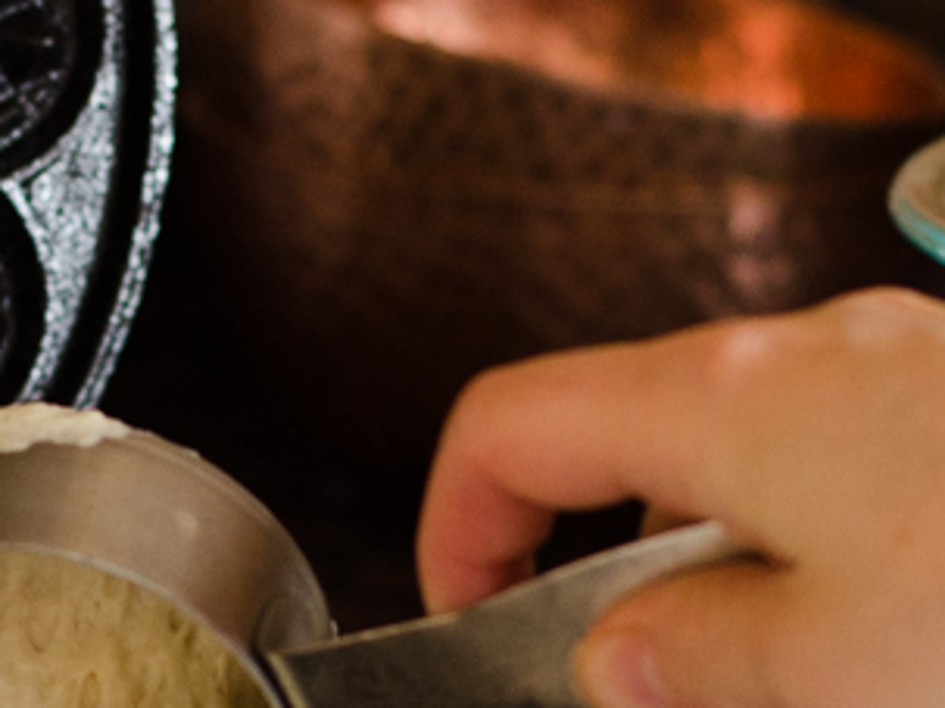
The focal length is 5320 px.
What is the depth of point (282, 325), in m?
1.100
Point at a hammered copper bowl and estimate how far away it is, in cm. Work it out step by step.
Location: (513, 154)
Opposite edges: (182, 173), (943, 123)
Span in pixels = √((943 − 182)² + (173 − 123)²) = 763 px
Physical span ≈ 15.3 cm
Distance = focal length × physical span / span in pixels = 5320 × 15.3 / 763 = 106.7 cm
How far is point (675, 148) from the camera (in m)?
1.033
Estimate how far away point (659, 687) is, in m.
0.660
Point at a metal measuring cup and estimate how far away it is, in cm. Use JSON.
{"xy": [276, 587], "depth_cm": 69.7}
